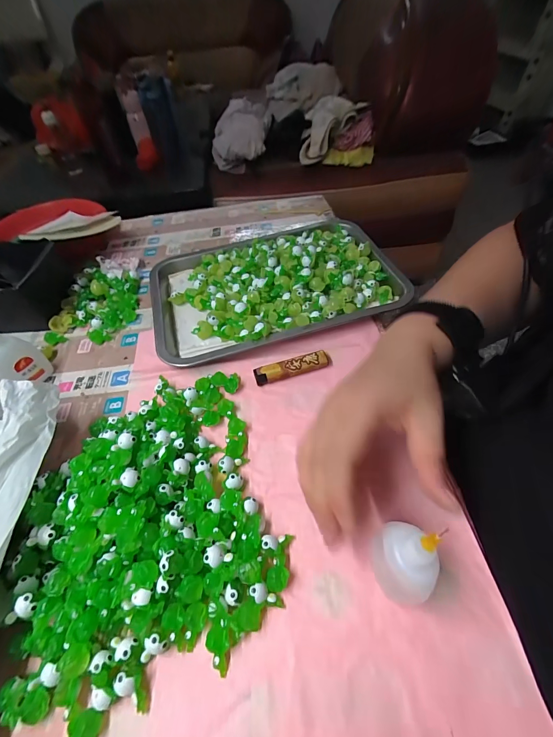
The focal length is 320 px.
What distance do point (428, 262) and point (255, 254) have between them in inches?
42.62

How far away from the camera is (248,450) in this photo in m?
0.299

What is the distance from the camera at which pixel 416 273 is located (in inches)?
51.24

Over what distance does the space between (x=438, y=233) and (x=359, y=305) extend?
1087mm

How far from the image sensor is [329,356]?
35.6 centimetres

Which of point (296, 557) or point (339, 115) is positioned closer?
point (296, 557)

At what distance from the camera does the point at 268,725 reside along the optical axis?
0.624 ft

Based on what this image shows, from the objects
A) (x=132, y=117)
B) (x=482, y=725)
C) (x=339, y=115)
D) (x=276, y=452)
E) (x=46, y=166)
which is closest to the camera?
(x=482, y=725)

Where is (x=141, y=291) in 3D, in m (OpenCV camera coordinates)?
(-0.190, -0.109, 0.454)

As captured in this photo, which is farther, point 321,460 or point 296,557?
point 296,557

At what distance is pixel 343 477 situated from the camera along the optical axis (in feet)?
0.645

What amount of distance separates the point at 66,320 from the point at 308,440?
14.08 inches

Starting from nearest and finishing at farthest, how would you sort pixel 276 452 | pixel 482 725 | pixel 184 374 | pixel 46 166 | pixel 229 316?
pixel 482 725 → pixel 276 452 → pixel 184 374 → pixel 229 316 → pixel 46 166

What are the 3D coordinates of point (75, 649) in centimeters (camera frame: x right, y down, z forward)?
(-12.5, 17.6, 20.1)

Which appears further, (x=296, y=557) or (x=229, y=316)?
(x=229, y=316)

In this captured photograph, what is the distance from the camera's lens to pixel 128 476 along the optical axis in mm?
247

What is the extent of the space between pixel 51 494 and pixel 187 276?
310mm

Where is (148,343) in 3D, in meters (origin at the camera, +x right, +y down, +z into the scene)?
(-0.156, -0.031, 0.392)

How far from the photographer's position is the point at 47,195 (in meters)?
0.946

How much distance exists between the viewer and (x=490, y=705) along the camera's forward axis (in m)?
0.191

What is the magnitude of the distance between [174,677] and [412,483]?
20.9 centimetres

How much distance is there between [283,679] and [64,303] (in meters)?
0.466

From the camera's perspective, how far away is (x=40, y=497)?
0.256 m
